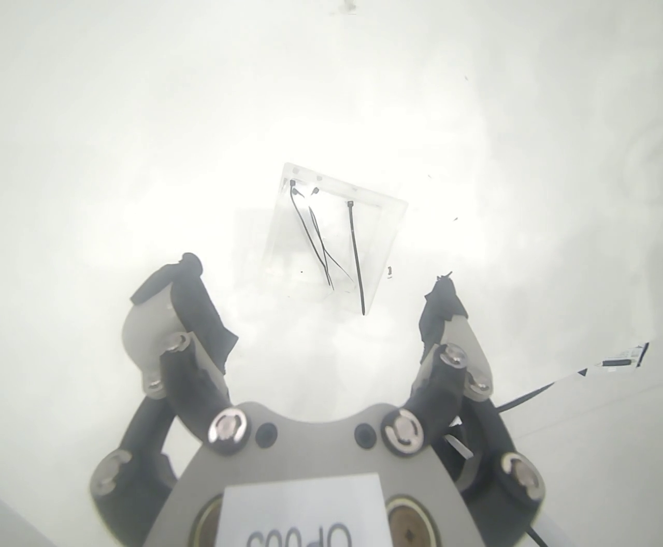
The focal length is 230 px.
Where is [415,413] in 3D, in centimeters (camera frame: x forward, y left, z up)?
(6.7, -2.8, -4.1)

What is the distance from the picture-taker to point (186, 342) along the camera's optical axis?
0.079 metres

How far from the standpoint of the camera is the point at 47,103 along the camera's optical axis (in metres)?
0.173

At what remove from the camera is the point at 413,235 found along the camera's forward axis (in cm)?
21.6

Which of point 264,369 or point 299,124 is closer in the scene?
point 299,124

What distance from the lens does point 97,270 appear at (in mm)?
201

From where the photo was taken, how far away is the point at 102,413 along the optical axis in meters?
0.228

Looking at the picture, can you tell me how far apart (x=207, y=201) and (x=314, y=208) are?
0.091m

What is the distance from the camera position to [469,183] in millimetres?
209

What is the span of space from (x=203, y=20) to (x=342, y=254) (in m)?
0.202

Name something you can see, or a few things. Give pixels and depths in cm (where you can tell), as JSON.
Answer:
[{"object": "plate", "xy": [390, 228], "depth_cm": 21.3}, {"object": "zip ties", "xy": [355, 254]}, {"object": "clear tray", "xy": [393, 207]}]

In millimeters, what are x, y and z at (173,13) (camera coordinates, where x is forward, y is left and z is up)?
(166, 104, 186)

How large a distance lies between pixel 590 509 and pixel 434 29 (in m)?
0.636

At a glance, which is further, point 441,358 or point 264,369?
point 264,369

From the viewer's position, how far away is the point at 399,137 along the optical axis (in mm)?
196

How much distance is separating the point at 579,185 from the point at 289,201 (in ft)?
0.889

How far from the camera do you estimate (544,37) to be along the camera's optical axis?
0.613ft

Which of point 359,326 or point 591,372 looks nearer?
point 359,326
